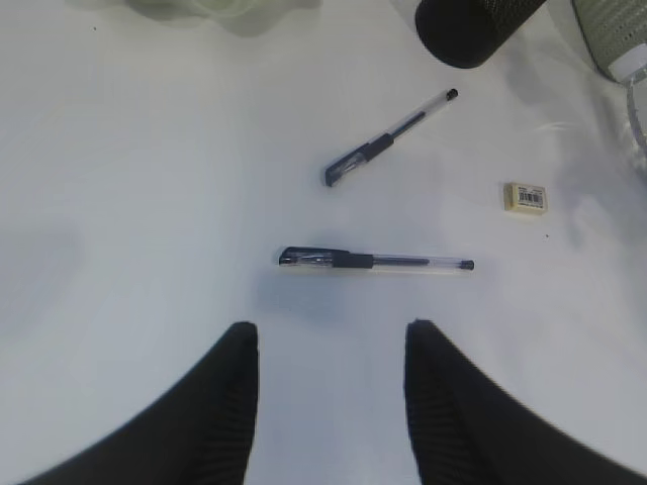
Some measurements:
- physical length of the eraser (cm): 4
